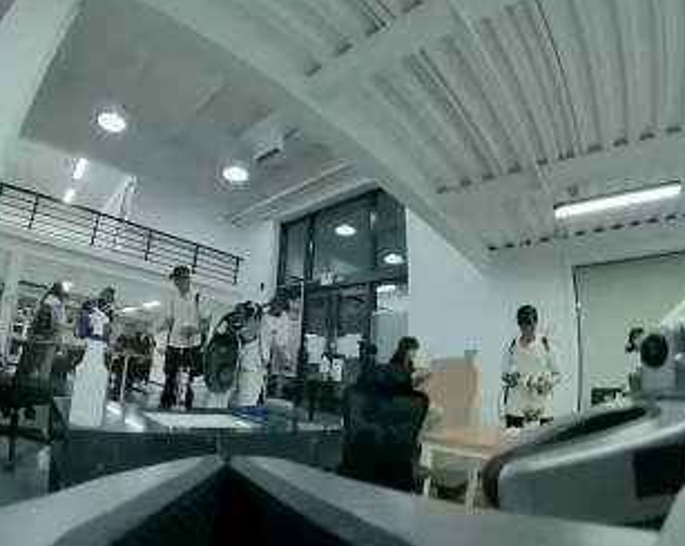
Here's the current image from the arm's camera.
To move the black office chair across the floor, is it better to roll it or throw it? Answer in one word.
Roll

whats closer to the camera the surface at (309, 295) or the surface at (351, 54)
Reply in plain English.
Of the surface at (309, 295) and the surface at (351, 54), the one in front from the camera's view is the surface at (351, 54).

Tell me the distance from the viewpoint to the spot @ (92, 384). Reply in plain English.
Looking through the camera, the spot @ (92, 384) is about 0.57m away.

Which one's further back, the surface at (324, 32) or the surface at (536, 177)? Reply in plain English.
Of the surface at (324, 32) and the surface at (536, 177), the more distant from the viewpoint is the surface at (536, 177).

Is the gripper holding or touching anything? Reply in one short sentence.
No object can be seen in the gripper's grasp.

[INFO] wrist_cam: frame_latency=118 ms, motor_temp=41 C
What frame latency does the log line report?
The log line reports a frame latency of 118 ms.

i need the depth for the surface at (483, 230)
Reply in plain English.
The estimated depth of the surface at (483, 230) from the camera is 4.08m.

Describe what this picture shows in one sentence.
It shows a bright, high-ceilinged indoor workspace with several people standing or sitting among tables, black office chairs and equipment, with a railed upper level on the left.

